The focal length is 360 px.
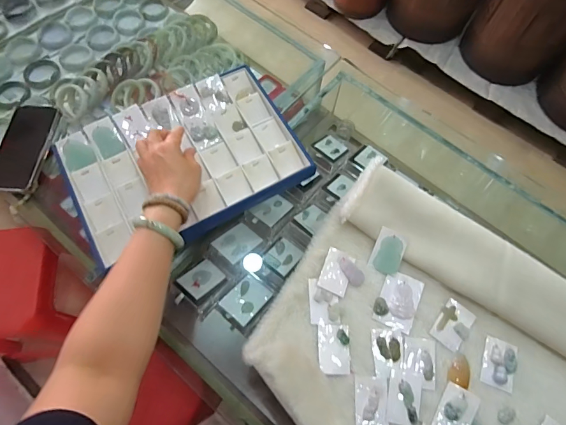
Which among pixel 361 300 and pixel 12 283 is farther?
pixel 12 283

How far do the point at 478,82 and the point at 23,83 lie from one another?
5.501 ft

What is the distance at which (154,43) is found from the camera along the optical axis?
0.768 m

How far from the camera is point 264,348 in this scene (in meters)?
0.483

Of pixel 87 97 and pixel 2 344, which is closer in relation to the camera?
pixel 87 97

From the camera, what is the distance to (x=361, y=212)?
543mm

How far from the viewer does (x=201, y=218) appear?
1.826 feet

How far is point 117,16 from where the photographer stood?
86.9 cm

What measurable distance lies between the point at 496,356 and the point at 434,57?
4.988 ft

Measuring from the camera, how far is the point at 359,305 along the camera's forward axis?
0.526 metres

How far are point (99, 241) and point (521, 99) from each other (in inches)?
69.42

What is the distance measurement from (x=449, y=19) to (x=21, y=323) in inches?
75.23

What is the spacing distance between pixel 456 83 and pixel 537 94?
1.100 ft

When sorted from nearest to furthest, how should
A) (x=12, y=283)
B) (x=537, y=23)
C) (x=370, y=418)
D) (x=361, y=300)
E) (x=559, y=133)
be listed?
(x=370, y=418) < (x=361, y=300) < (x=12, y=283) < (x=537, y=23) < (x=559, y=133)

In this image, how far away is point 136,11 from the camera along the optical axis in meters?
0.882

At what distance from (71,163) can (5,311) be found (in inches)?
27.15

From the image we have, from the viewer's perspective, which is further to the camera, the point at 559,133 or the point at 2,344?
the point at 559,133

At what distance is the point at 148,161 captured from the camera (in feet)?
1.627

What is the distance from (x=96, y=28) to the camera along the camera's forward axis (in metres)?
0.850

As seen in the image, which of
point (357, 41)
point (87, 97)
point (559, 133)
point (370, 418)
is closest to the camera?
point (370, 418)

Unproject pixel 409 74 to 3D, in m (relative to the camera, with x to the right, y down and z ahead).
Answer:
(0.618, -0.671, 1.781)

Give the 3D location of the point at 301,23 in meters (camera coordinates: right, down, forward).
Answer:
(0.094, -0.978, 1.895)

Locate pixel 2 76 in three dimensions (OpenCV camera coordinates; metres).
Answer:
(-0.590, -0.285, 0.767)
